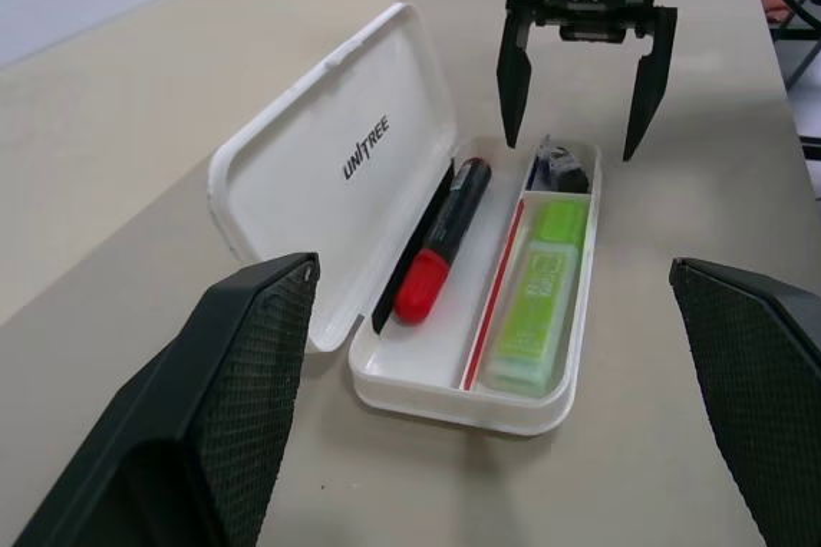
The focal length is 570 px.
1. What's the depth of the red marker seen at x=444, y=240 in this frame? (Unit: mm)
280
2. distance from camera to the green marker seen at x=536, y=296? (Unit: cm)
25
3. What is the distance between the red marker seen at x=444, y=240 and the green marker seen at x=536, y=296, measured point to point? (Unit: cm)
6
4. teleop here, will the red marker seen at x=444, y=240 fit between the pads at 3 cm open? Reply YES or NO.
YES
